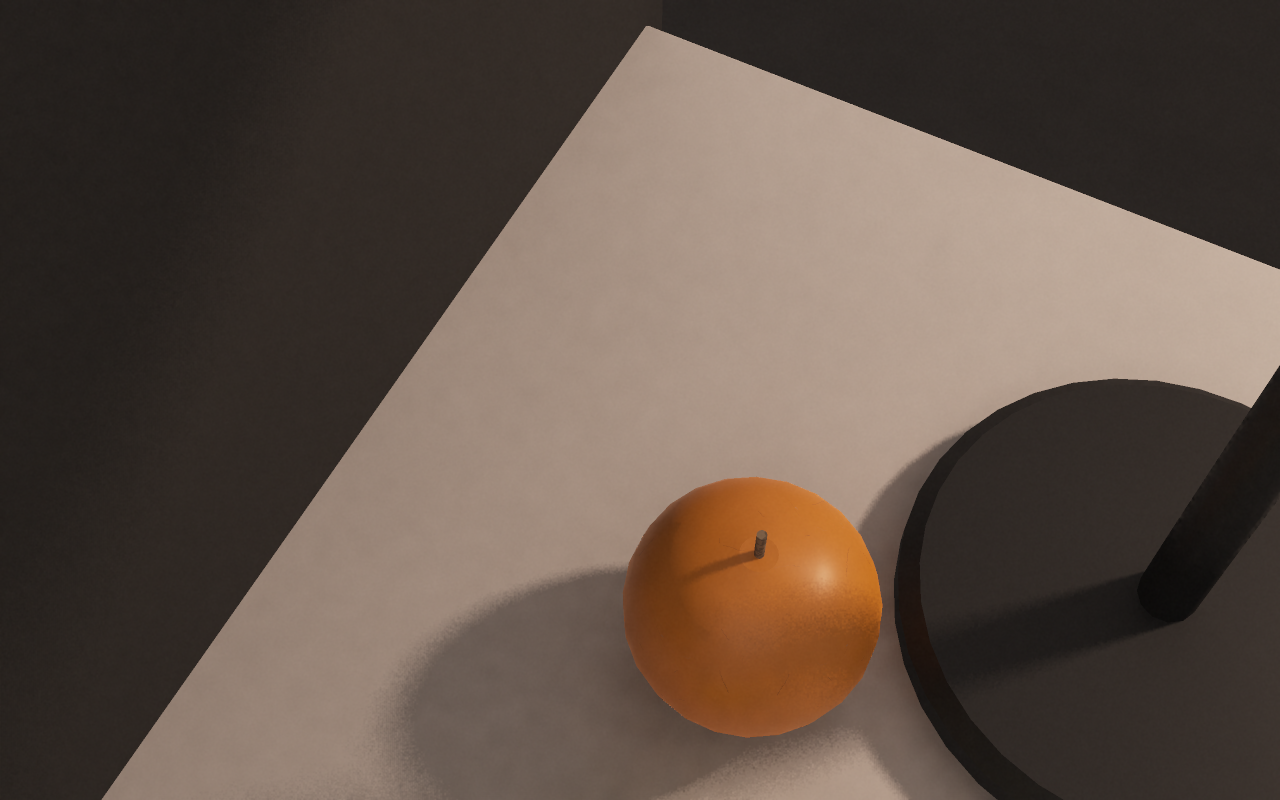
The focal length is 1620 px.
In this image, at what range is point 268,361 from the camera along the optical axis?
39.6 centimetres

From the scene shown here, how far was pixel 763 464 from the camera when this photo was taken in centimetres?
46.1

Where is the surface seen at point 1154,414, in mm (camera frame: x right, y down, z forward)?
(143, 4, 448)

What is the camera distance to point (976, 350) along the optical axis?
1.576ft

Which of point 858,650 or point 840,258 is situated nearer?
point 858,650

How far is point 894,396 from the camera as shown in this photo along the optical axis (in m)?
0.472

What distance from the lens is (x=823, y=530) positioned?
38.8cm

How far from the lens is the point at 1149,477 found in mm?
438

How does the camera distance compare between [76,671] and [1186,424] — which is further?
[1186,424]

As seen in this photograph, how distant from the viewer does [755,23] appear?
153.8 cm

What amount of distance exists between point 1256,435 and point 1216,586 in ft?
0.296

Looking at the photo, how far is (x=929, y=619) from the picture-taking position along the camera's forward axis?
41.7 cm

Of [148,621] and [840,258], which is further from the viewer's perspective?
[840,258]

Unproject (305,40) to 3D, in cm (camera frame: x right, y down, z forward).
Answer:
(-7.2, -7.8, 35.0)

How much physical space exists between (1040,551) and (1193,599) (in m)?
0.041

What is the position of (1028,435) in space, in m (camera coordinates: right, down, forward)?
(0.107, 0.010, 0.445)

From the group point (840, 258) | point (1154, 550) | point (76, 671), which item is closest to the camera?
point (76, 671)

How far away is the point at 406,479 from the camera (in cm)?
45.8

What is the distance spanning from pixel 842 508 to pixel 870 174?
120 mm

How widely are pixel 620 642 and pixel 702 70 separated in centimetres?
20.5

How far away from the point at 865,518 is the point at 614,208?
13.0 cm

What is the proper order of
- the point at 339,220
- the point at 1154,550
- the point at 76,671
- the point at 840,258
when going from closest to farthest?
1. the point at 76,671
2. the point at 339,220
3. the point at 1154,550
4. the point at 840,258
